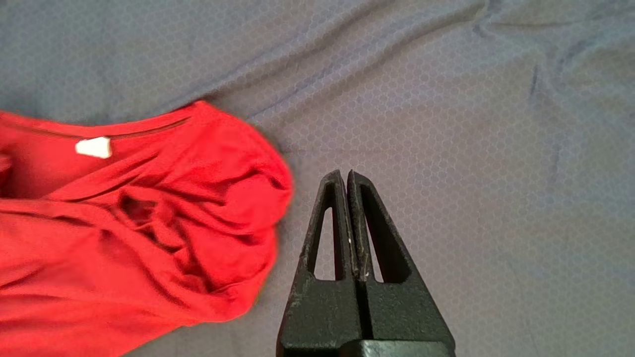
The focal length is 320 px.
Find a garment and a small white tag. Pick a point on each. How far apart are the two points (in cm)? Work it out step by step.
Garment: pixel (137, 228), depth ≈ 26.8 cm
Small white tag: pixel (93, 147), depth ≈ 27.1 cm
Difference across the image ≈ 8.0 cm
Depth difference = 27.1 - 26.8 = 0.3 cm
Straight-line distance = sqrt(difference across the image^2 + depth difference^2) = sqrt(8.0^2 + 0.3^2) = 8.0 cm
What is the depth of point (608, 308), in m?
0.28
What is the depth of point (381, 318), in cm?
7.2
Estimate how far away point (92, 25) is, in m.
0.29
